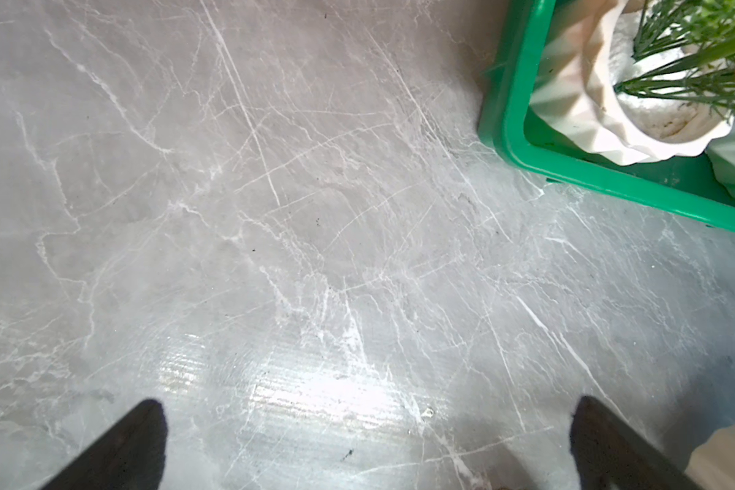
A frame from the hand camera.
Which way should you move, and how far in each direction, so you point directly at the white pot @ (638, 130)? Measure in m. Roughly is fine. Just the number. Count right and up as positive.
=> [+0.12, +0.03]
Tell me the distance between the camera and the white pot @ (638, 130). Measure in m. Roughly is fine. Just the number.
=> 0.19
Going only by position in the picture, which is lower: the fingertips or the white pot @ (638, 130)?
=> the fingertips
